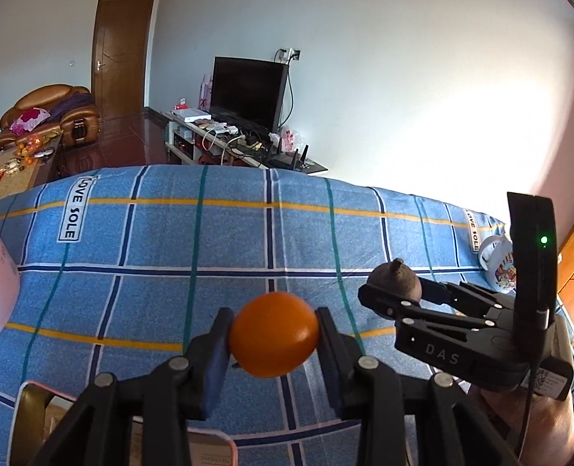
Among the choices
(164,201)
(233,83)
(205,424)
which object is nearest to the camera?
(205,424)

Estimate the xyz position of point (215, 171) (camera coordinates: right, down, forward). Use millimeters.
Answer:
(-85, -74, 291)

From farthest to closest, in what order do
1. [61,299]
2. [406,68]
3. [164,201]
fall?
[406,68] → [164,201] → [61,299]

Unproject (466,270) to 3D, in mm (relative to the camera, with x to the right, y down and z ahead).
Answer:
(303, 58, 350)

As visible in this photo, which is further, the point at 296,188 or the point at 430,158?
the point at 430,158

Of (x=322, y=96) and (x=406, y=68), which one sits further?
(x=322, y=96)

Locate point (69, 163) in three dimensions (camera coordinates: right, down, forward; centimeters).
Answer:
(-225.1, -78.2, 188.8)

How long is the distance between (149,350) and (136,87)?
4.392 m

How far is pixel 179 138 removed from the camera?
77.95 inches

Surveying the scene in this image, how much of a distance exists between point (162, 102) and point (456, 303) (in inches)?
149.56

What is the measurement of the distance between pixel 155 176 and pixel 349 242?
0.244m

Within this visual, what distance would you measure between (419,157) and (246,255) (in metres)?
1.104

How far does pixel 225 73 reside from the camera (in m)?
1.557

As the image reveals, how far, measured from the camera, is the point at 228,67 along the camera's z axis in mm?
1512

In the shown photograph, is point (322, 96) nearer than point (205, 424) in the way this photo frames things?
No

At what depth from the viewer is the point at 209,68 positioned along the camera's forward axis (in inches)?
77.09

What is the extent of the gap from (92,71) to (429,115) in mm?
4112

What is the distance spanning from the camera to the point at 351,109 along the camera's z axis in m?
1.220

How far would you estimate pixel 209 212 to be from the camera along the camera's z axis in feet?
0.873

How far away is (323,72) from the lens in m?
1.238

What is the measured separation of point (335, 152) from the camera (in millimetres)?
1384

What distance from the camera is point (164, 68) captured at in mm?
2637

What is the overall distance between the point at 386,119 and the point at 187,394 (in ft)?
4.315
